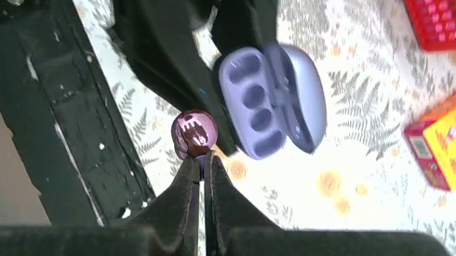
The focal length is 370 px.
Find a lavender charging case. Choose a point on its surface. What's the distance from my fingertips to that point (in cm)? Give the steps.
Where the fingertips would meet: pixel (203, 163), depth ≈ 14.9 cm
Lavender charging case: pixel (272, 88), depth ≈ 19.1 cm
Forward = object depth - fingertip depth = 19.1 - 14.9 = 4.2 cm
Right of the fingertips ≈ 3.5 cm
Down from the fingertips ≈ -3.4 cm
Total distance = sqrt(forward^2 + right^2 + down^2) = sqrt(4.2^2 + 3.5^2 + (-3.4)^2) = 6.4 cm
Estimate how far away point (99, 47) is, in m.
0.470
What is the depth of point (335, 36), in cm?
54.0
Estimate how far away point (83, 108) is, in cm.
46.8
